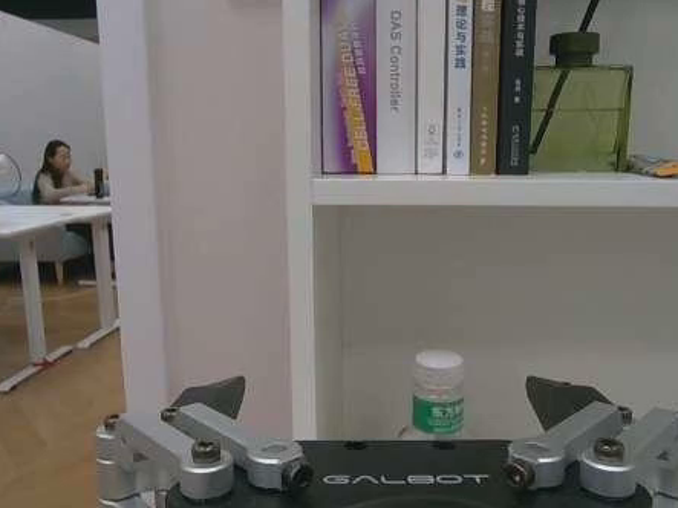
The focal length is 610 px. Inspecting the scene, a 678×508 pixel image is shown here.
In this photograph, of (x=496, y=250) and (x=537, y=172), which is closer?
(x=537, y=172)

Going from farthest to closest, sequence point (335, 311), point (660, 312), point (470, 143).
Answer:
point (660, 312), point (335, 311), point (470, 143)

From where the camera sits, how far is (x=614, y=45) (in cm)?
60.9

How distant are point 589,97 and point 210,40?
1.293ft

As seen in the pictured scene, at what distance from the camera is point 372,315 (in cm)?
68.4

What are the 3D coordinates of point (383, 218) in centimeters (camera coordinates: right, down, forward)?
(4.9, -3.9, 66.0)

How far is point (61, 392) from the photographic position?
2.718 meters

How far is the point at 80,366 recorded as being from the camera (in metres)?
3.022

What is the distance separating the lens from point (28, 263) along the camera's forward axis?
286.0 centimetres

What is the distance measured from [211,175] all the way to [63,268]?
448.9 centimetres

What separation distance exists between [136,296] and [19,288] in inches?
173.42

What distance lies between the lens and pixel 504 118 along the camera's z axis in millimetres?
452

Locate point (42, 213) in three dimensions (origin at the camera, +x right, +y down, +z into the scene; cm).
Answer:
(-159.6, -21.9, 327.2)

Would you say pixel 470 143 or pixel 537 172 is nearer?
pixel 470 143

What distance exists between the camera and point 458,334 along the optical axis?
0.680m

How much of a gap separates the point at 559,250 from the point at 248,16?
0.420 meters

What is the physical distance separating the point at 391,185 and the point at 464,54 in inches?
4.75

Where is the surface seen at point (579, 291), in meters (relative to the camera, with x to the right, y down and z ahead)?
(0.267, 0.042, 0.659)

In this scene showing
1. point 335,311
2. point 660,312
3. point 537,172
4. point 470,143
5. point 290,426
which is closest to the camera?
point 470,143

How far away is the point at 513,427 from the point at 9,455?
83.16 inches

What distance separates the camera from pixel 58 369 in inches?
118.16

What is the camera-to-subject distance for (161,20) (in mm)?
652

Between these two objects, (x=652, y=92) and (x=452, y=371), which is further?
(x=652, y=92)
